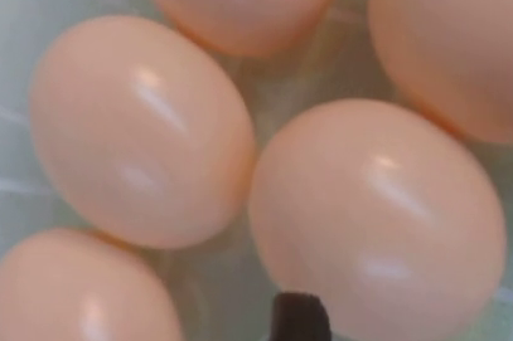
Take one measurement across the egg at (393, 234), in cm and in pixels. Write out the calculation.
Actual span ≈ 4.6 cm
Endpoints: (273, 139), (484, 305)
Span in the image = √((484 - 273)² + (305 - 139)²) = 268 px
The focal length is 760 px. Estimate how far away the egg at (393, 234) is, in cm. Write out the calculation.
Depth = focal length × actual span / span in the image = 760 × 4.6 / 268 = 13.0 cm
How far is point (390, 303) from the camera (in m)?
0.13
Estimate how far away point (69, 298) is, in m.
0.15
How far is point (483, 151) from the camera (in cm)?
16.2
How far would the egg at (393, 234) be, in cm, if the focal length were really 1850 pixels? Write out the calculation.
Depth = focal length × actual span / span in the image = 1850 × 4.6 / 268 = 31.8 cm
